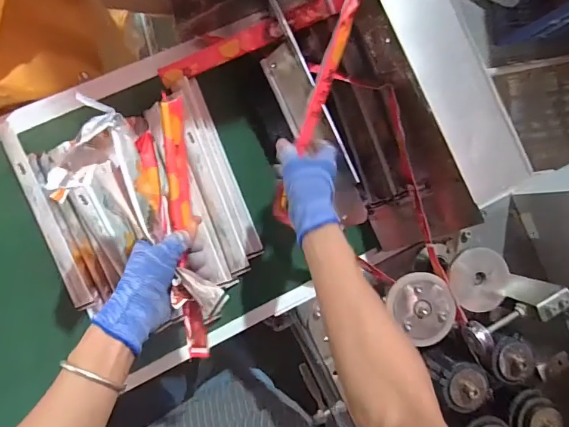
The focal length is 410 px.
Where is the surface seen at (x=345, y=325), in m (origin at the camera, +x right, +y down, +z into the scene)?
(0.057, 0.105, 0.379)

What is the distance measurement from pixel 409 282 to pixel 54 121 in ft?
1.75

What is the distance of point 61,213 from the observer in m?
0.56

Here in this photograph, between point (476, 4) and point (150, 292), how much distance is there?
1.53m

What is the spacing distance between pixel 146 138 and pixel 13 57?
12.41 inches

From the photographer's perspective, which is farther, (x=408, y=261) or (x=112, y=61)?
(x=112, y=61)

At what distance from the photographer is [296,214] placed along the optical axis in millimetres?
436

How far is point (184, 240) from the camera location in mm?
411

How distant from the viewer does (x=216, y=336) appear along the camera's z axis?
0.61 metres

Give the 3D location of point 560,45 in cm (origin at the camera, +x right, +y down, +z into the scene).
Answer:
(97.3, -59.1, 143.1)

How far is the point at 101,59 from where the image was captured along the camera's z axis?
70.3 centimetres

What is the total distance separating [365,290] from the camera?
38.6 centimetres

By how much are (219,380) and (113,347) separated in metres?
0.37

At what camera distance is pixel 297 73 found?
1.785 feet

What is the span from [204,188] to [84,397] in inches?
12.89

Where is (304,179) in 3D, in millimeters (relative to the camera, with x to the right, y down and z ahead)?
(21, -36, 432)

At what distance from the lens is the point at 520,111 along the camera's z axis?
1.46m

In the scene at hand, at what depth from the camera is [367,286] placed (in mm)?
388

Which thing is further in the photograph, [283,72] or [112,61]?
[112,61]

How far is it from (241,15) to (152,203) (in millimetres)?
354

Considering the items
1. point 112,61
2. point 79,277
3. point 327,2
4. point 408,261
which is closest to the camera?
point 327,2

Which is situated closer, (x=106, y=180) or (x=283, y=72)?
(x=106, y=180)

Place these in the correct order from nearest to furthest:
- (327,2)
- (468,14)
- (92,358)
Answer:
1. (92,358)
2. (327,2)
3. (468,14)
